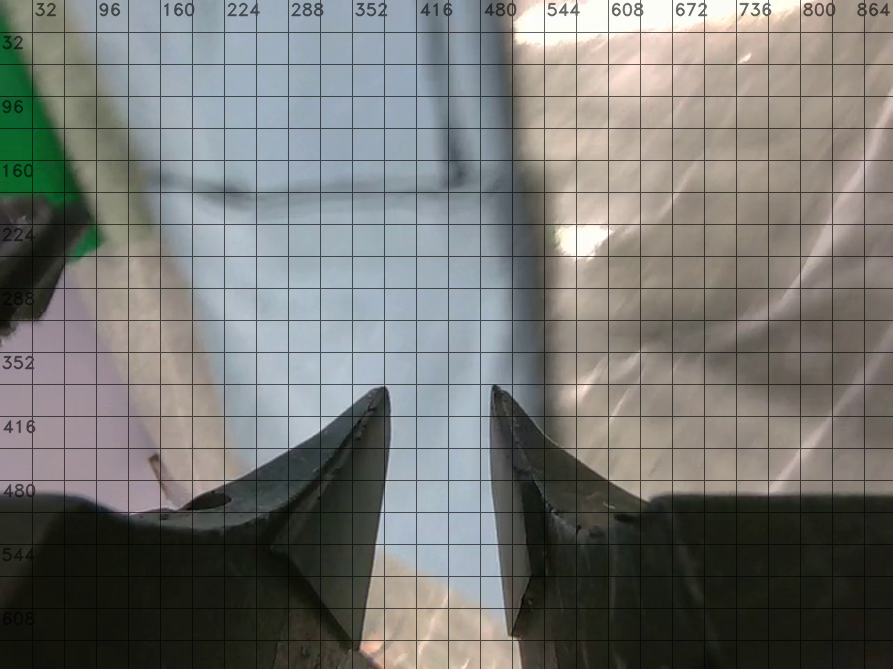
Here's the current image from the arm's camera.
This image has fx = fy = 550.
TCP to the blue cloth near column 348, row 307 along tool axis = 3.5 inches.
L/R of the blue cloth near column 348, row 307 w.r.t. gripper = Left.
